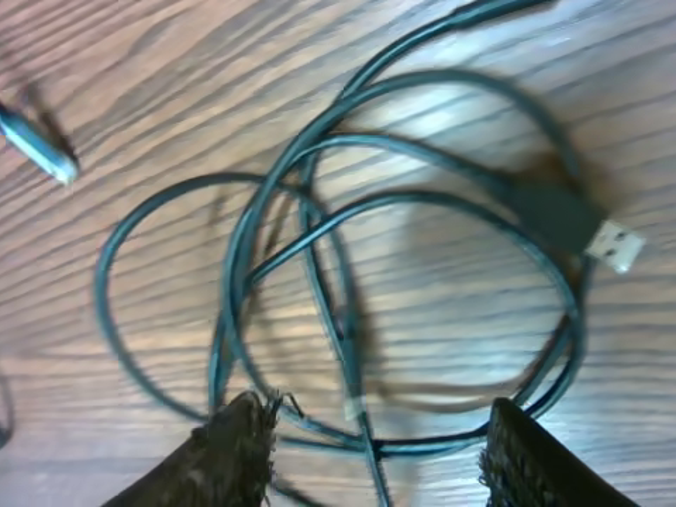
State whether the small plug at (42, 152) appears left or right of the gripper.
left
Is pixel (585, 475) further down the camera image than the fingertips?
yes
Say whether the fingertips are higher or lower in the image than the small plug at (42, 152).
lower
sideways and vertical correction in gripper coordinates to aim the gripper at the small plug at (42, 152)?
15.1 centimeters to the left / 2.8 centimeters up
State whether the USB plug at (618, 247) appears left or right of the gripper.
right
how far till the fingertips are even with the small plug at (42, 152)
approximately 12.6 centimeters
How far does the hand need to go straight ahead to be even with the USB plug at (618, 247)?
approximately 5.6 centimeters
